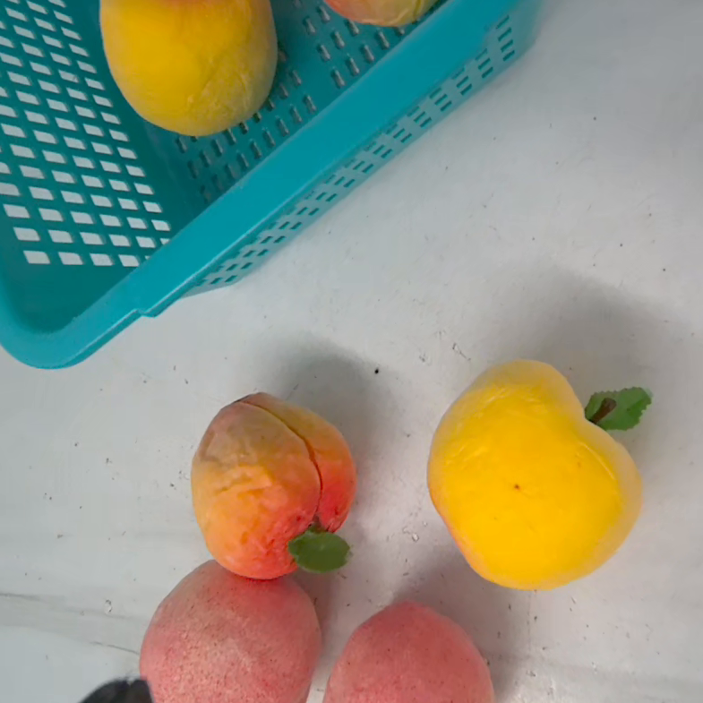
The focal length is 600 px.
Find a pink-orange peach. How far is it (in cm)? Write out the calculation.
Location: (231, 638)
Endpoints: (140, 650), (309, 688)
Size in the image = sqrt((309 - 140)^2 + (688 - 650)^2) = 173 px
Physical size ≈ 7.0 cm
Depth = focal length * physical size / size in the image = 600 * 7.0 / 173 = 24.3 cm
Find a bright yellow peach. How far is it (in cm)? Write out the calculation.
Location: (189, 30)
Endpoints: (103, 40), (270, 6)
Size in the image = sqrt((270 - 103)^2 + (40 - 6)^2) = 170 px
Physical size ≈ 7.0 cm
Depth = focal length * physical size / size in the image = 600 * 7.0 / 170 = 24.7 cm
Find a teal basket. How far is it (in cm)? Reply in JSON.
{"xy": [99, 213], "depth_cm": 28.0}
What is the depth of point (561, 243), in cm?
26.4
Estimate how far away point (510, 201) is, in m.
0.271
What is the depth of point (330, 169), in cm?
18.6
